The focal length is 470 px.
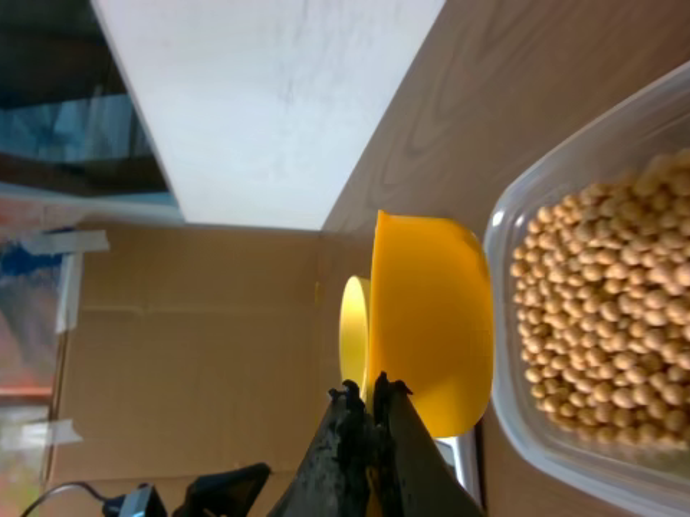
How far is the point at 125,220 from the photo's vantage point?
3.874 feet

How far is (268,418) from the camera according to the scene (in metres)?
1.148

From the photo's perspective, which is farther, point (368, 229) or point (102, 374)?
point (102, 374)

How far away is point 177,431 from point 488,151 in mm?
1018

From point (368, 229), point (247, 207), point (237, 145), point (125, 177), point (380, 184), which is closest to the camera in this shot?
point (380, 184)

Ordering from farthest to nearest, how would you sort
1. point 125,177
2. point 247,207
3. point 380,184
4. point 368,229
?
point 125,177
point 247,207
point 368,229
point 380,184

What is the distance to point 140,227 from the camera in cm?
118.4

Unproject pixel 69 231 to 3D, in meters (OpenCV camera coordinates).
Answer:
(-0.675, -0.065, 1.155)

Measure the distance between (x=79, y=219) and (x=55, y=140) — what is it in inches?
7.89

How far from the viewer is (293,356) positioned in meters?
1.191

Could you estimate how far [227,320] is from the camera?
1176 millimetres

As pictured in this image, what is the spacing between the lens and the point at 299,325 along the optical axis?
1212 mm

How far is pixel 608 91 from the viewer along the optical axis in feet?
0.797

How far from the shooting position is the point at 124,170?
118.1 centimetres

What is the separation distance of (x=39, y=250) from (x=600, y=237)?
127.5 cm

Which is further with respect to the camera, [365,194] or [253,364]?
[253,364]

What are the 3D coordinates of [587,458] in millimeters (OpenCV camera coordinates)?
(85, 70, 160)

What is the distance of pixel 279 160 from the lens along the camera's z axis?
84.7cm

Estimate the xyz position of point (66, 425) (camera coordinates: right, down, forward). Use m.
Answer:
(-0.630, 0.380, 1.066)

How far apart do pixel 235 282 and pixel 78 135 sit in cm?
52.9

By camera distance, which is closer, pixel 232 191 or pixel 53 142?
pixel 232 191

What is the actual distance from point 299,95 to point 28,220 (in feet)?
2.885

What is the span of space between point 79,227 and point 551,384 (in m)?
1.228
